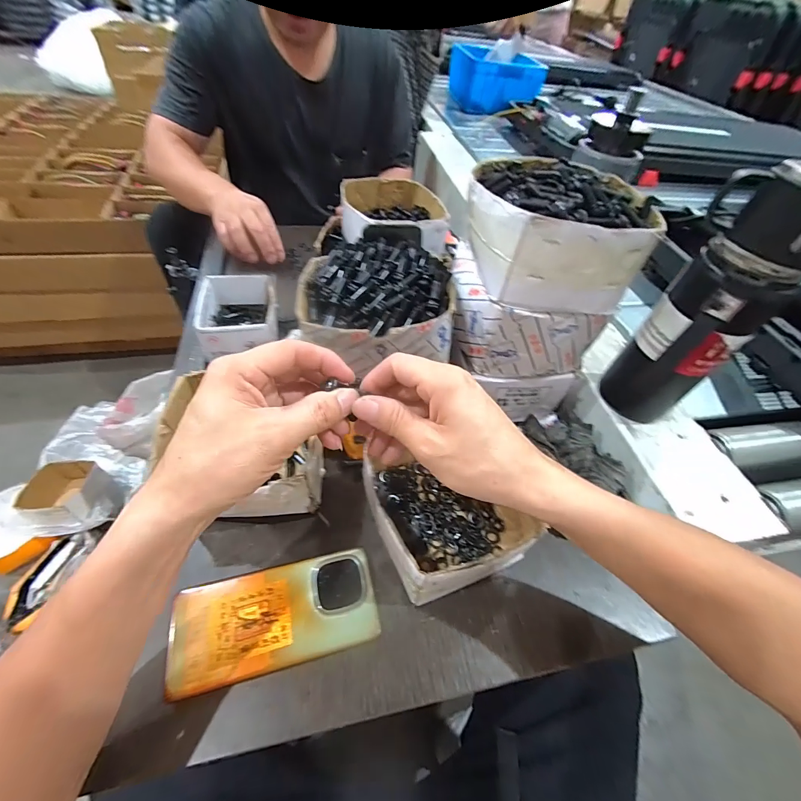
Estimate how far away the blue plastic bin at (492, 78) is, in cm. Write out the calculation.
Edges: (448, 77), (546, 77)
Physical size ≈ 34.0 cm
Apparent size = 546 - 448 = 98 px
Focal length ≈ 360 px
Depth = focal length · physical size / apparent size = 360 · 34.0 / 98 = 124.9 cm
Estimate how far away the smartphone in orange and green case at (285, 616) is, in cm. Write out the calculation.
Edges: (166, 654), (376, 600)
Physical size ≈ 18.3 cm
Apparent size = √((376 - 166)² + (654 - 600)²) = 217 px
Depth = focal length · physical size / apparent size = 360 · 18.3 / 217 = 30.4 cm
